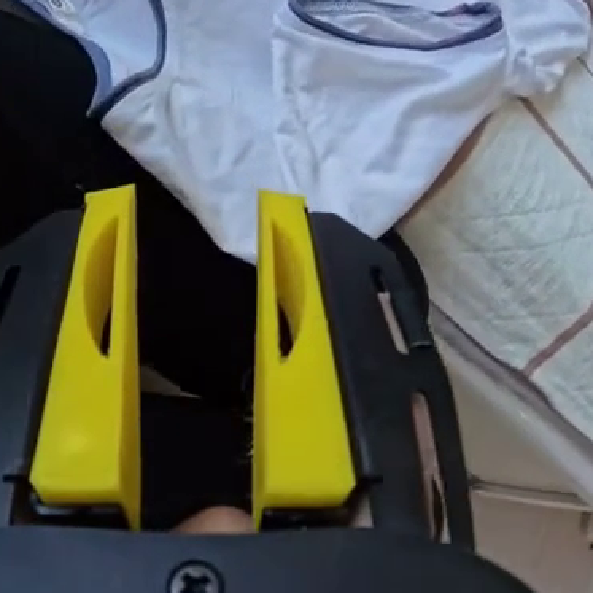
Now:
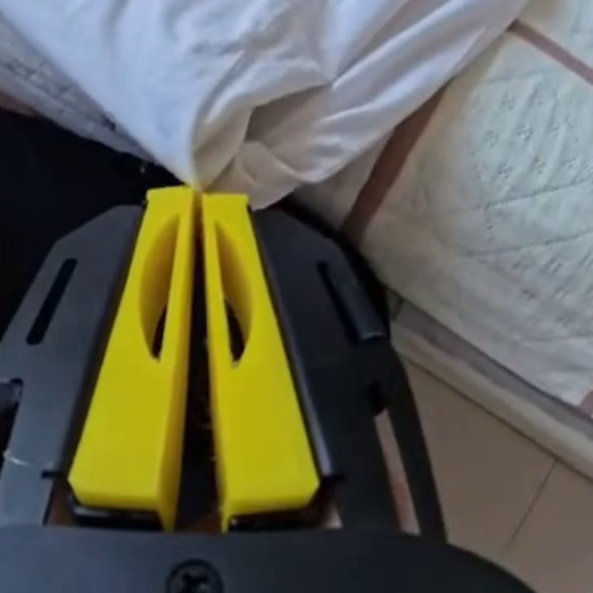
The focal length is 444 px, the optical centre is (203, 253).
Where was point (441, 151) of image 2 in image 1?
[475, 171]
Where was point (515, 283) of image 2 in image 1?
[500, 275]
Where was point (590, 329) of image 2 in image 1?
[541, 312]
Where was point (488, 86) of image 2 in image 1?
[506, 132]
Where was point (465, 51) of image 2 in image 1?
[496, 103]
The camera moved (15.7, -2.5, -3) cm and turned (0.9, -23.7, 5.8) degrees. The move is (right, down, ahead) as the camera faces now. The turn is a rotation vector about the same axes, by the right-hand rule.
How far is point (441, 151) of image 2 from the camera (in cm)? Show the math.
Same point in image 1: (475, 171)
Lens distortion: too large to triangulate
Estimated depth ≈ 20.8 cm
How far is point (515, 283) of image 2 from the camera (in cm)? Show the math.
Same point in image 1: (500, 275)
Lens distortion: too large to triangulate
Estimated depth ≈ 21.1 cm
